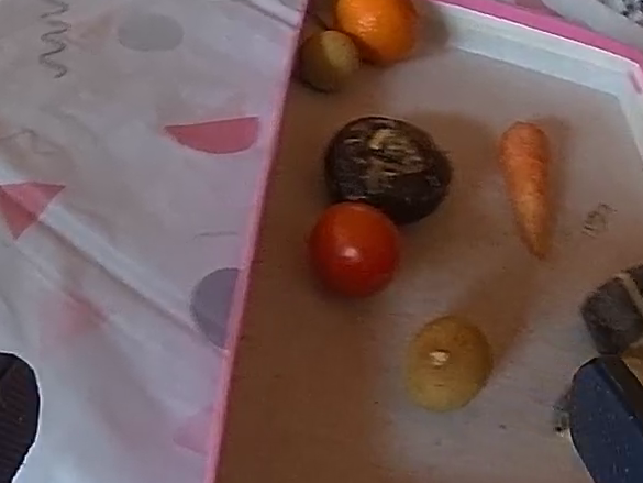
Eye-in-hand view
1. For a person facing the camera, which one is on their right, the small greenish-brown fruit at column 328, row 61 or the pale yellowish fruit at column 447, row 362?
the small greenish-brown fruit
2. Is it correct to say that the small greenish-brown fruit at column 328, row 61 sits farther from the camera than the pale yellowish fruit at column 447, row 362?
yes
3. With y growing downward, would a filter keeping objects whose y is smaller than the y of the small greenish-brown fruit at column 328, row 61 keep the dark round fruit at column 388, row 168?
no
4. Splitting the image down the middle and listing items per half, on which half's list, right or left, does the carrot not appear?
left
5. A mislabeled point sits on the carrot although it was supposed to mark the orange at column 376, row 19. Is the mistake an offset to the right or left?
right
6. If a strip of tape covers one side edge of the picture far enough to hide the pale yellowish fruit at column 447, row 362 but not the small greenish-brown fruit at column 328, row 61, which edge is it on: right or left?
right
